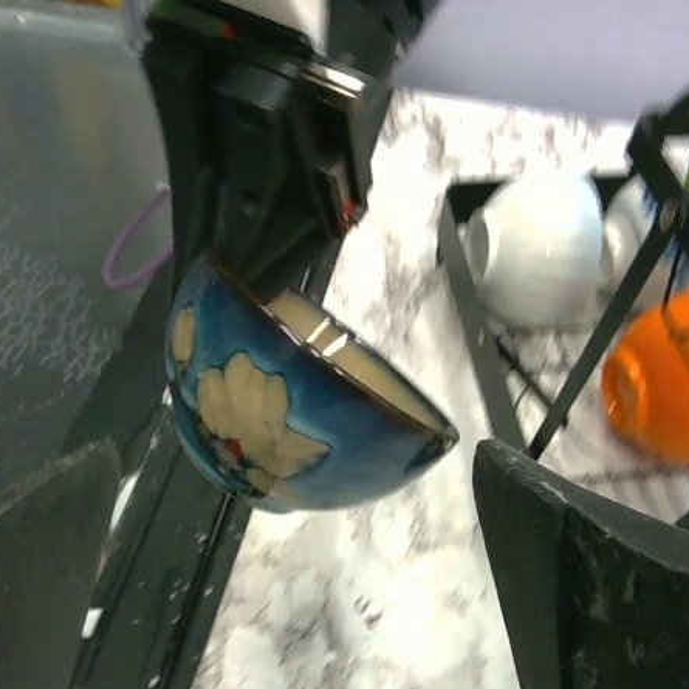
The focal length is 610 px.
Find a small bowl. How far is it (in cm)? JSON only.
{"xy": [296, 418], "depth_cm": 18.6}
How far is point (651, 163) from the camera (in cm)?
23.7
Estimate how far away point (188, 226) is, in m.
0.23
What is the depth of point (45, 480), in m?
0.11
